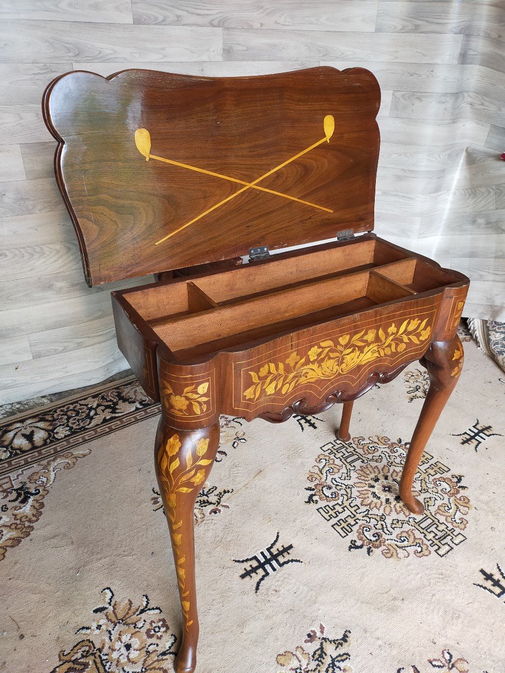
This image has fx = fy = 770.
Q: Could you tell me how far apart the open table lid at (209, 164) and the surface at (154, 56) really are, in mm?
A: 548 mm
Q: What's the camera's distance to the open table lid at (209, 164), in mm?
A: 1723 mm
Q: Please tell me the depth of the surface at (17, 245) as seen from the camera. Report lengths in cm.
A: 217.8 cm
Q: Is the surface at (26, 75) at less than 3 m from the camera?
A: yes
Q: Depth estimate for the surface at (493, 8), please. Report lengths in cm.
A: 235.0 cm
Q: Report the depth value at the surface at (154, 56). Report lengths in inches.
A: 82.2 in
